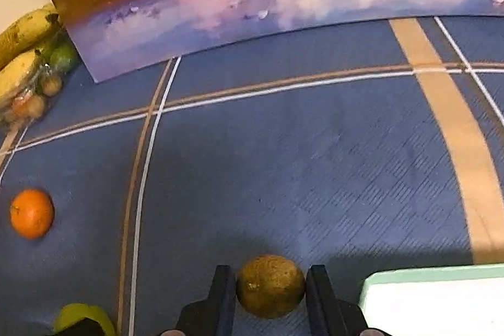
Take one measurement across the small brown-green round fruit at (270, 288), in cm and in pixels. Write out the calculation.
True size ≈ 2.4 cm
Endpoints: (270, 254), (270, 319)
Apparent size = 319 - 254 = 65 px
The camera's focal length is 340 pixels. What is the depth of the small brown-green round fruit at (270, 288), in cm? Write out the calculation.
Depth = focal length × true size / apparent size = 340 × 2.4 / 65 = 12.6 cm
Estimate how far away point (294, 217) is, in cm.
18.1
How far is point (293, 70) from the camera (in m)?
0.239
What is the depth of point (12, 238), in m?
0.231
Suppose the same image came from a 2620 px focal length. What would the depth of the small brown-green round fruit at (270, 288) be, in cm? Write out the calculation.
Depth = focal length × true size / apparent size = 2620 × 2.4 / 65 = 96.7 cm
